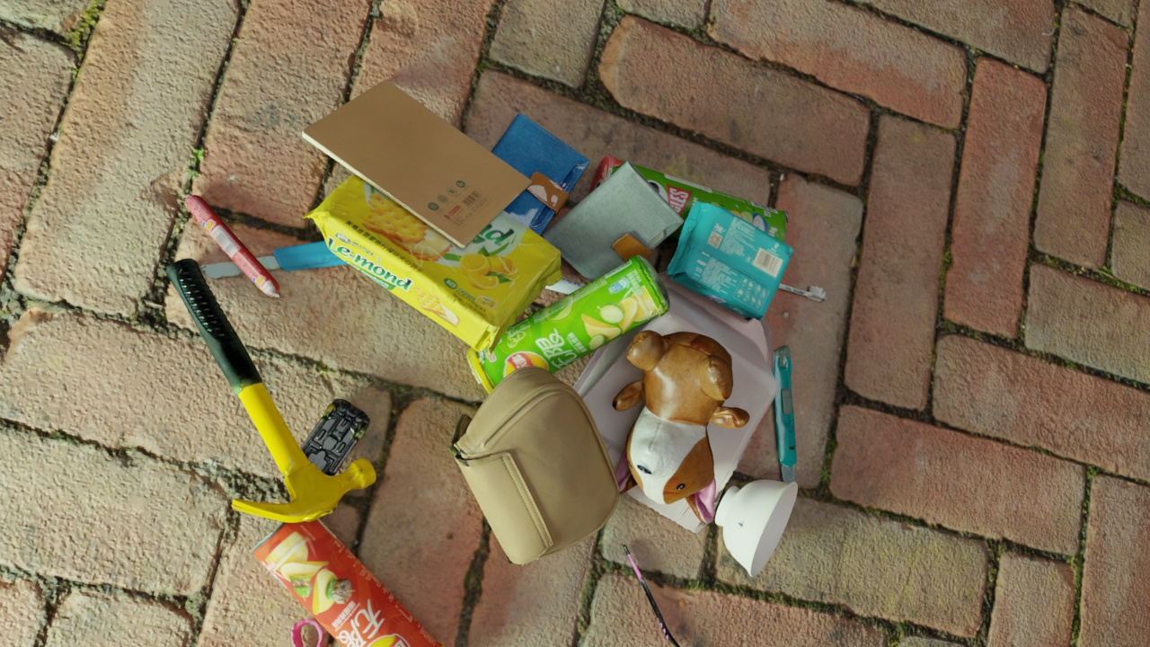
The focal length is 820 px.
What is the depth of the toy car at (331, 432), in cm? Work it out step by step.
Edge pixels: (356, 406), (315, 465)
Real size across the line of sight ≈ 7.5 cm
Size in the image = √((356 − 315)² + (465 − 406)²) = 72 px
Depth = focal length × real size / size in the image = 820 × 7.5 / 72 = 85.4 cm
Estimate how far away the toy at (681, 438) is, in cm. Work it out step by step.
Edge pixels: (700, 334), (701, 522)
Real size across the line of sight ≈ 19.8 cm
Size in the image = √((701 − 700)² + (522 − 334)²) = 188 px
Depth = focal length × real size / size in the image = 820 × 19.8 / 188 = 86.4 cm
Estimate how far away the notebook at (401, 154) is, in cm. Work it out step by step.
Edge pixels: (340, 106), (496, 217)
Real size across the line of sight ≈ 20.7 cm
Size in the image = √((496 − 340)² + (217 − 106)²) = 191 px
Depth = focal length × real size / size in the image = 820 × 20.7 / 191 = 88.9 cm
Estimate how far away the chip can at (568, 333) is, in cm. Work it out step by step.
Edge pixels: (477, 381), (660, 279)
Real size across the line of sight ≈ 22.6 cm
Size in the image = √((660 − 477)² + (381 − 279)²) = 210 px
Depth = focal length × real size / size in the image = 820 × 22.6 / 210 = 88.2 cm
